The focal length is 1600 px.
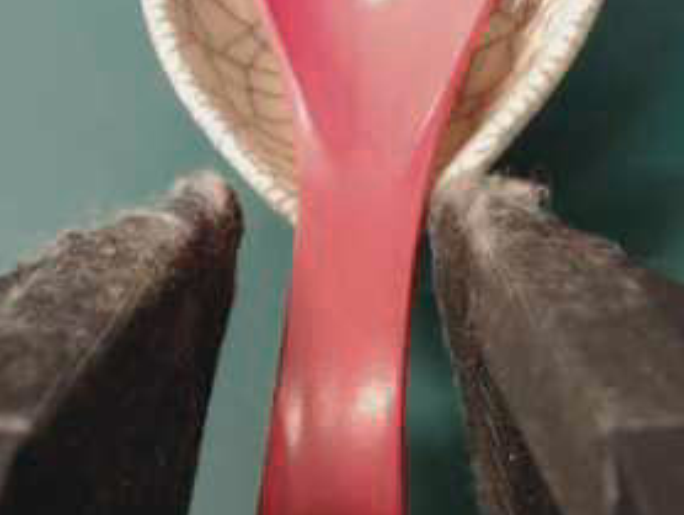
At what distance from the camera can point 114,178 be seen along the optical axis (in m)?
0.224

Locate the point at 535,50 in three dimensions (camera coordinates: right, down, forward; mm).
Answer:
(24, -26, 197)

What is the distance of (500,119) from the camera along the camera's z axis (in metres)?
0.193

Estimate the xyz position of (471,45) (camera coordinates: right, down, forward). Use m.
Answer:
(0.016, -0.026, 0.193)

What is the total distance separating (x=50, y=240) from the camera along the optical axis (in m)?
0.219

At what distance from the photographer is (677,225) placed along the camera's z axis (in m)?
0.210

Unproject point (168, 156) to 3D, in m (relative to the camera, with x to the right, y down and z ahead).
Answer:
(-0.024, -0.014, 0.225)

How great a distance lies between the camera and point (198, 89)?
0.200 meters

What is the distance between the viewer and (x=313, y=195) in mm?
186

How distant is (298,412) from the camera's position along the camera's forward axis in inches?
6.74

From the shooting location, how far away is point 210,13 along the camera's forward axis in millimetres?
211

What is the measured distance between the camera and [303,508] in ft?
0.542
